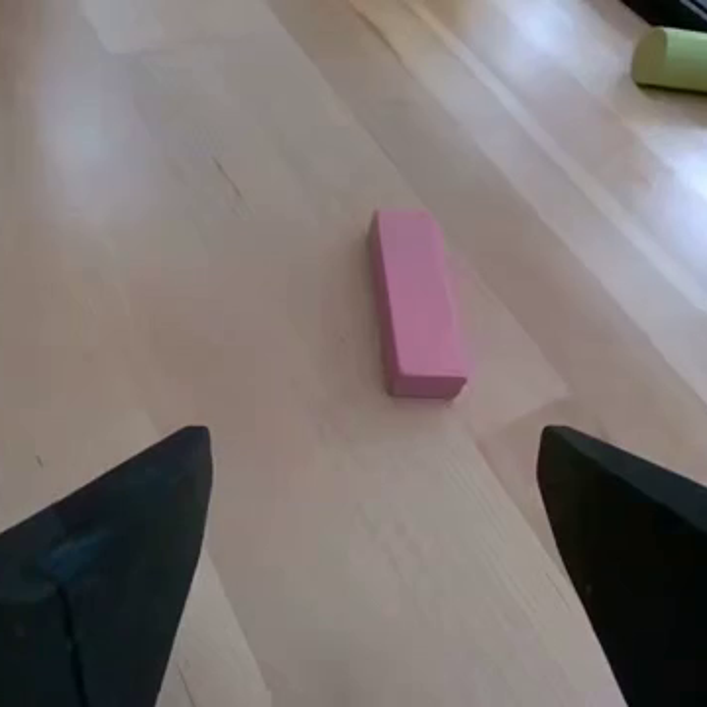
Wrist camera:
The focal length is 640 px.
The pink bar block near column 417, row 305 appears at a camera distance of 223 mm.
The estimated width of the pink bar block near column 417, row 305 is 27 mm.
